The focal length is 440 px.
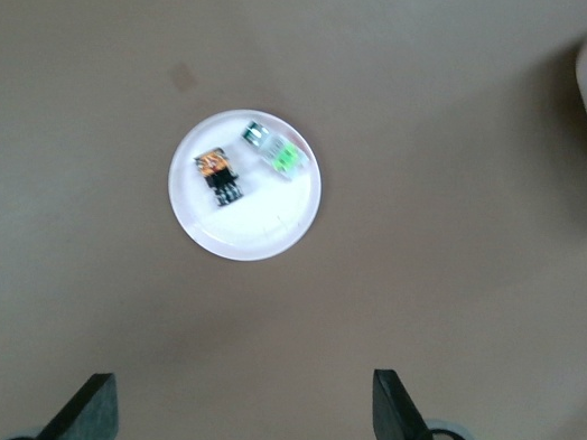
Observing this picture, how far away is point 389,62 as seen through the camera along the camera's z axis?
524 millimetres

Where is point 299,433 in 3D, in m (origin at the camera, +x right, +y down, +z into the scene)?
(0.008, 0.306, 0.621)

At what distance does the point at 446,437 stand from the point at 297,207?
17.83 inches

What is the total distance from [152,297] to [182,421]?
18.9 cm

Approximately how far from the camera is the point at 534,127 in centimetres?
55.6

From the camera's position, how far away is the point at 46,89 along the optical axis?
1.632ft

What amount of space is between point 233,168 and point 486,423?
0.518m

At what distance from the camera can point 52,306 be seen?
0.552 metres

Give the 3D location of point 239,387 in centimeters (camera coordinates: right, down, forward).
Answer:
(-7.6, 23.3, 59.9)

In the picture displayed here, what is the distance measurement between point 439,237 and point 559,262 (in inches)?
6.78

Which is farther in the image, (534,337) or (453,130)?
(534,337)

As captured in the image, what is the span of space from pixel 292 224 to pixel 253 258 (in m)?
0.066

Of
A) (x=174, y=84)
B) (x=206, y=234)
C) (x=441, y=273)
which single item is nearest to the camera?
(x=174, y=84)

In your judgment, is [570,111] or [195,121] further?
[570,111]

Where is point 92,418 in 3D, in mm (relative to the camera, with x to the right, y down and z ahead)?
(-60, 60, 127)

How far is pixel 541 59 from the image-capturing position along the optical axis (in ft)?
1.767

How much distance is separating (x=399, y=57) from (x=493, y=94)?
0.127 metres

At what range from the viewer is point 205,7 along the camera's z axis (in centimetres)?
49.4

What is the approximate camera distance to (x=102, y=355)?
572 millimetres

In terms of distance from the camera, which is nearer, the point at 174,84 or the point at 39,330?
the point at 174,84

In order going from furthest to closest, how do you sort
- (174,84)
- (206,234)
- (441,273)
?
(441,273)
(206,234)
(174,84)

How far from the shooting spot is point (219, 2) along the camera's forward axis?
1.622 ft

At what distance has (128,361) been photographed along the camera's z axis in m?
0.577
